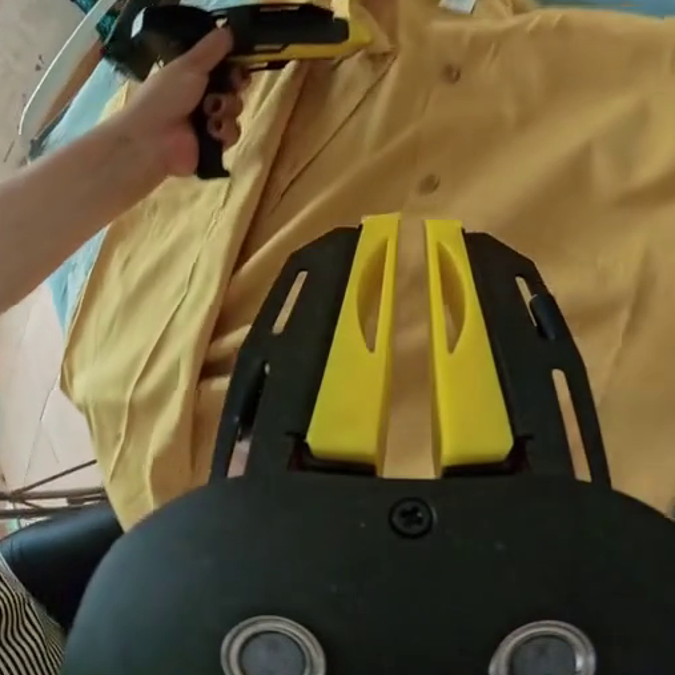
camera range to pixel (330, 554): 5.1 centimetres
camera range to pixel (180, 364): 37.3 centimetres
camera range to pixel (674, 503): 18.2 centimetres
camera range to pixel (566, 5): 19.9 centimetres
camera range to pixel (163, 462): 37.3 centimetres
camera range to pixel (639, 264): 18.5 centimetres
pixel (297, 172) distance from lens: 33.1 centimetres
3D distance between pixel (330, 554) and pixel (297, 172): 33.7 centimetres
